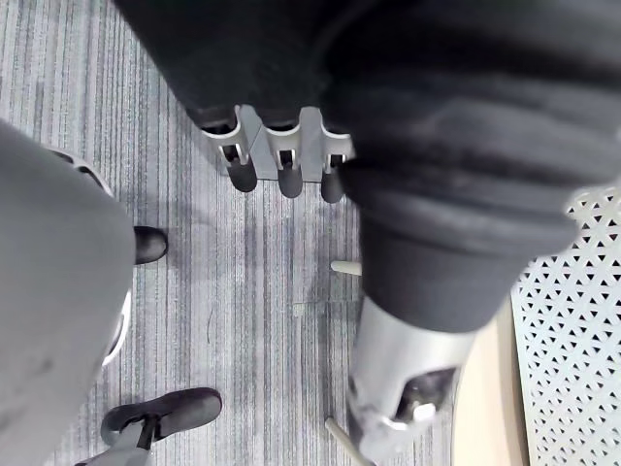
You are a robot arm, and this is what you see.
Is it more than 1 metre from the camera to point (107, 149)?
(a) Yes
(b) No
b
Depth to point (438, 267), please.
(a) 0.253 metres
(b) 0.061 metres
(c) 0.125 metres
b
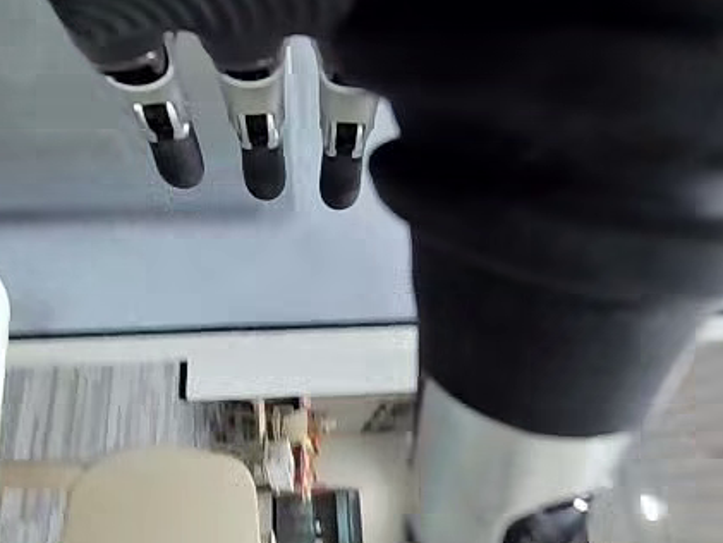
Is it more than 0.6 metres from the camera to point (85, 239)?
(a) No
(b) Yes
a
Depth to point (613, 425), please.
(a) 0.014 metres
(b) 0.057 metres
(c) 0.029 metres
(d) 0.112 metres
d
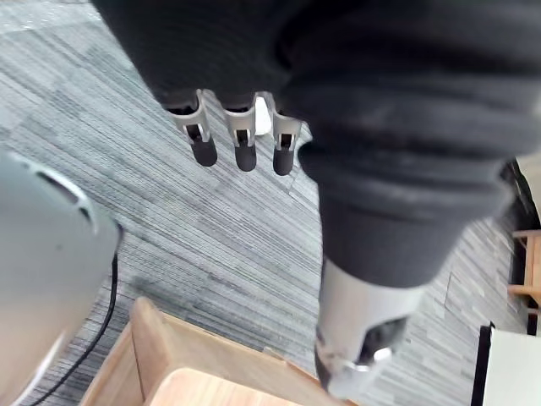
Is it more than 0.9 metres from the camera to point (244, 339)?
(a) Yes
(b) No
b
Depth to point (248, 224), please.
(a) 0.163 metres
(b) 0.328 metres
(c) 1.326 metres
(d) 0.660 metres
d
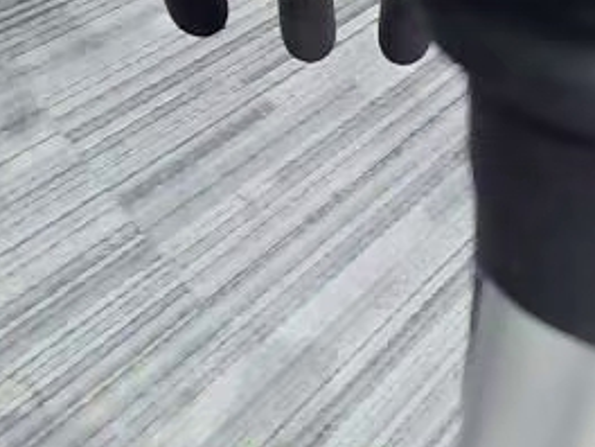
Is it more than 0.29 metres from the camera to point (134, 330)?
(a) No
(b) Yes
b
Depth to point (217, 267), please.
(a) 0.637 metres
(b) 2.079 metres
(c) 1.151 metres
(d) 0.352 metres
a
